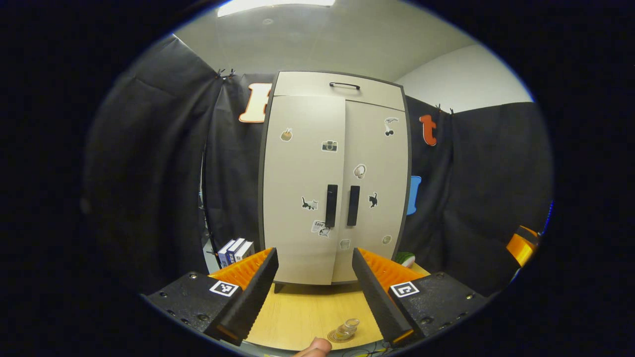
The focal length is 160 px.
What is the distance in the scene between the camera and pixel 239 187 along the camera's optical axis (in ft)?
2.61

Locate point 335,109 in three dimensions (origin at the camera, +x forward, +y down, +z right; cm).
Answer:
(44.7, -25.5, 6.0)

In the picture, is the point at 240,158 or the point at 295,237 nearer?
the point at 295,237

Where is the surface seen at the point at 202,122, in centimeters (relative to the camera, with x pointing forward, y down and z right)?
(63.2, -35.8, -61.3)

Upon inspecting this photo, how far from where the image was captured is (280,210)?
0.46 metres

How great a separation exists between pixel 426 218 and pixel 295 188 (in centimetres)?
94.0

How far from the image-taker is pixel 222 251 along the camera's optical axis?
0.50 metres

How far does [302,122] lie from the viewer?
0.45 m

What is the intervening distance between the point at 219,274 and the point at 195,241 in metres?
0.88

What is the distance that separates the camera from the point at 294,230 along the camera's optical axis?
46.2 cm

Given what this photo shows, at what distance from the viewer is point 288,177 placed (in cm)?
45.0

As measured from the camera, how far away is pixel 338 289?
584 mm

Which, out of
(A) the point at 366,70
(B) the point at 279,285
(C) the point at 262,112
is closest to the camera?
(B) the point at 279,285

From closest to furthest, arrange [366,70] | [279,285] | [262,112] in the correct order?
[279,285]
[262,112]
[366,70]

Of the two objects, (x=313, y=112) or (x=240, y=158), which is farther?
(x=240, y=158)

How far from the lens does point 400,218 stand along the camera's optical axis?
476mm

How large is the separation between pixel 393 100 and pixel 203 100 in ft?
3.01

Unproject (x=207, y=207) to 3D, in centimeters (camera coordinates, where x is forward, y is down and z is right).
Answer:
(72.7, 16.9, -61.4)

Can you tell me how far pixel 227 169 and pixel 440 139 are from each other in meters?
1.35

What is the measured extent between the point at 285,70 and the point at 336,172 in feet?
1.60

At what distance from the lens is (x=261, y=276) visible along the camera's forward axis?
9.2 cm

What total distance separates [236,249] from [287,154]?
484mm

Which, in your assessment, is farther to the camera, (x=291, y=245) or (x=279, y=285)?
(x=279, y=285)
